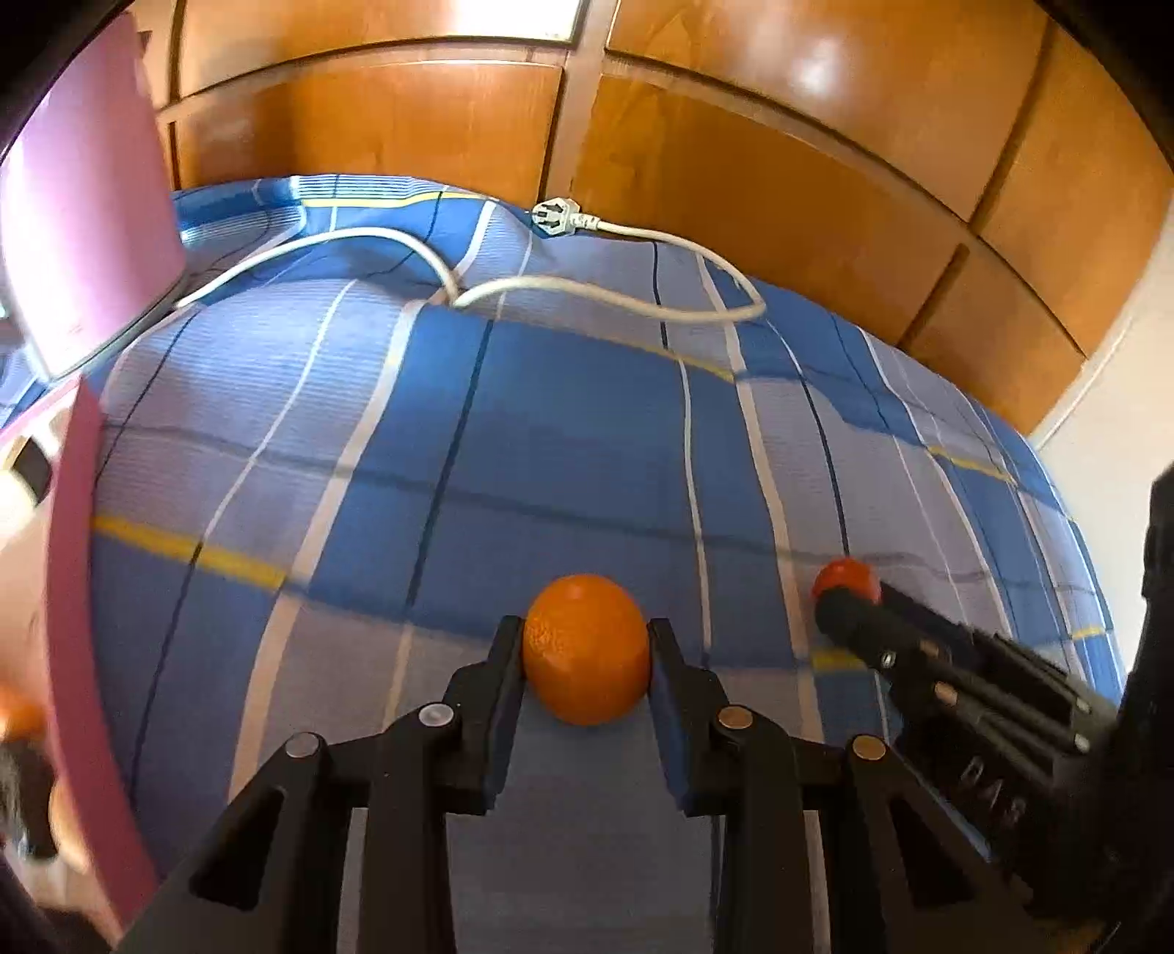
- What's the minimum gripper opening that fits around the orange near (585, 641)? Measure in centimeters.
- 3.1 cm or so.
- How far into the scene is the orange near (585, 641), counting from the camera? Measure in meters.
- The camera is 0.101 m from the orange near (585, 641).
